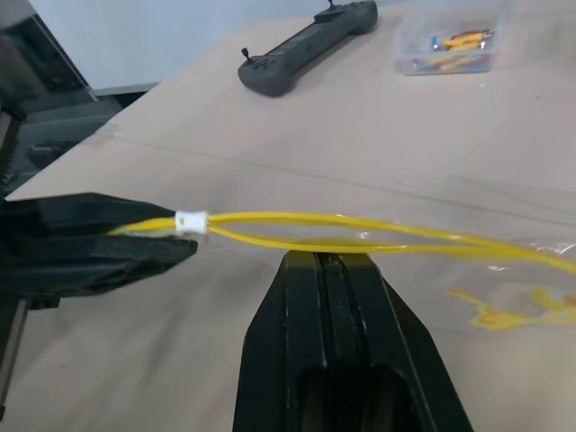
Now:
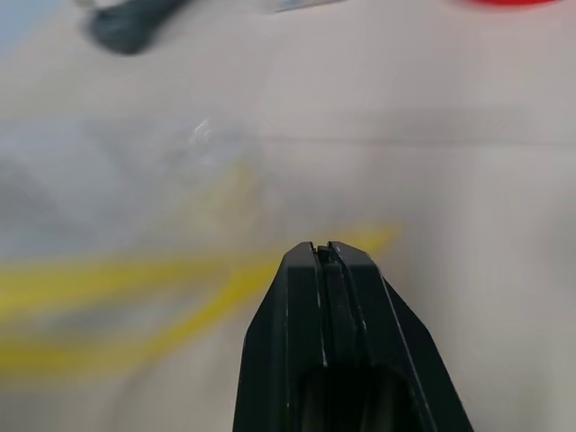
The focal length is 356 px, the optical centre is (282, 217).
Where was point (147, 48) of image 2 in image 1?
[288, 93]
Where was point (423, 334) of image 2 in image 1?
on the gripper
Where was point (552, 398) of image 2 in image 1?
out of view
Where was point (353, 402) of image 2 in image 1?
on the gripper
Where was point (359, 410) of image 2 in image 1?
on the gripper
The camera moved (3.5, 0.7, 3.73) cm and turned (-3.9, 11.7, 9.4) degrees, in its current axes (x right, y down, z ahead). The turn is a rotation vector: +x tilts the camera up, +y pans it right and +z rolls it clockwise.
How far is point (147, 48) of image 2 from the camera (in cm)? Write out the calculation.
Match in image 1: (288, 93)
Lens distortion: small
Without the rotation = (288, 93) rotated by (3.9, -11.7, -9.4) degrees = (190, 69)
Disparity in x = 190 − 147 = 43 px
Pixels from centre = 190 − 282 = -92 px
Depth = (focal length × move right − pixels from centre × move ahead) ÷ disparity = (356 × 3.5 − (-92) × 3.73) ÷ 43 = (1246 − (-343.16)) ÷ 43 = 1589.16 ÷ 43 = 37.0 cm
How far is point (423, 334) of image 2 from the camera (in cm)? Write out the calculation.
Match in image 1: it moves with the camera, so can't triangulate
Depth by eye ≈ 6.3 cm
